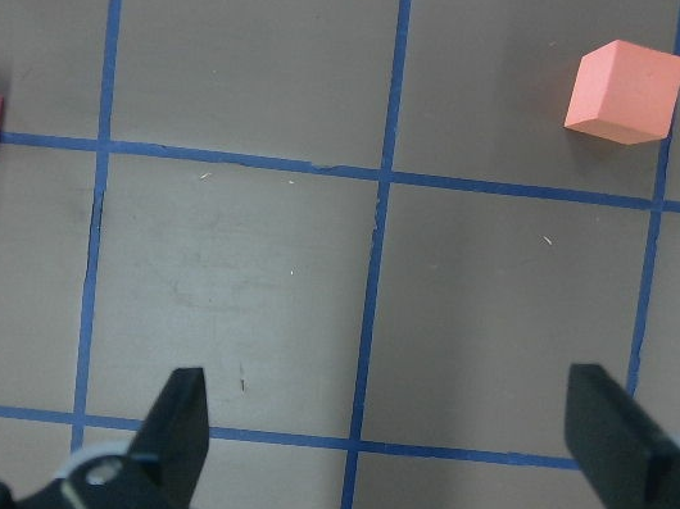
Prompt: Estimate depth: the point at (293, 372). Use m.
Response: 0.525 m

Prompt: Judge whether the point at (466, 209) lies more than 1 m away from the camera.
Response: no

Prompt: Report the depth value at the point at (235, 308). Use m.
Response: 0.518 m

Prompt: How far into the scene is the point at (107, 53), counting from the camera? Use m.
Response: 0.496 m

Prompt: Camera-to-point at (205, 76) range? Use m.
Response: 0.500 m

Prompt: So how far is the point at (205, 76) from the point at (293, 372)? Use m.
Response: 0.263 m

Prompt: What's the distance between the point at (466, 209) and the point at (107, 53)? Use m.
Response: 0.331 m

